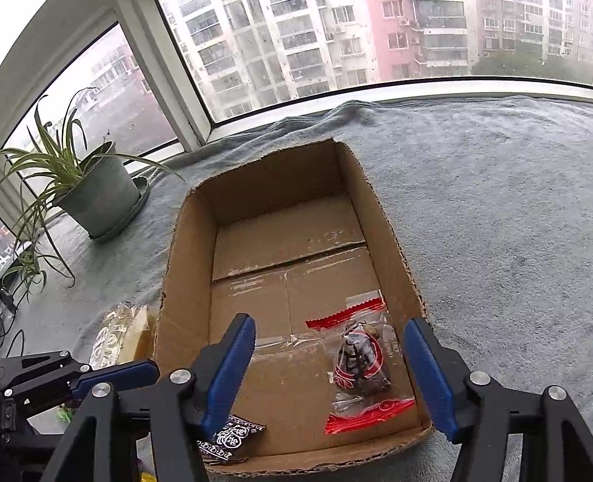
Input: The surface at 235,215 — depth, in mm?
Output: 316 millimetres
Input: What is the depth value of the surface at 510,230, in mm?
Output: 211 millimetres
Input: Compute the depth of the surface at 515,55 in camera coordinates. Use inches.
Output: 12.6 inches
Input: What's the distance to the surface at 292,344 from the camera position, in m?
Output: 0.210 metres
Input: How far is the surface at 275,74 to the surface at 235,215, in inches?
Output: 10.8 inches
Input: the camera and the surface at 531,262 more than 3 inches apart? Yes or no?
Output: yes
